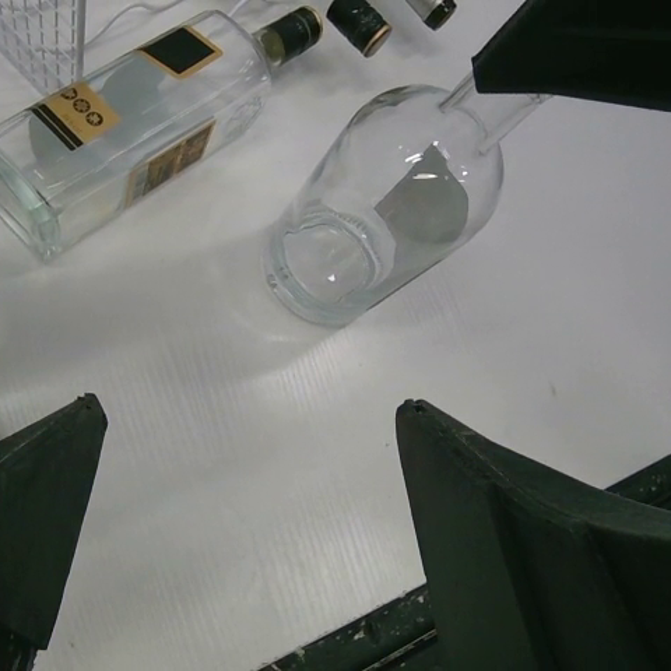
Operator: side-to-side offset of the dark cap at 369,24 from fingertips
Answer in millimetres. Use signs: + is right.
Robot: 80
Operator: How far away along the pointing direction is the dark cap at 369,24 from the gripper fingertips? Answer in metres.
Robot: 0.373
